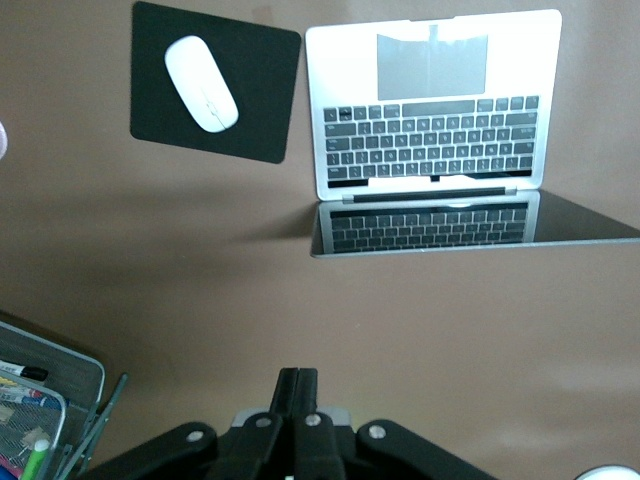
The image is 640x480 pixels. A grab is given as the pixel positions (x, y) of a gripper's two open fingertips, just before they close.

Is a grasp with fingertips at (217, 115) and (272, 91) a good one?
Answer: No

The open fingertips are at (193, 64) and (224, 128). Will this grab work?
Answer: No

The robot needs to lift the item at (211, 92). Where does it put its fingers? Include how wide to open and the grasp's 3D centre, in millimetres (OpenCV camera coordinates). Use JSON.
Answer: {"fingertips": [[177, 100], [231, 72]], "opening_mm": 77, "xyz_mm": [-148, -197, 481]}

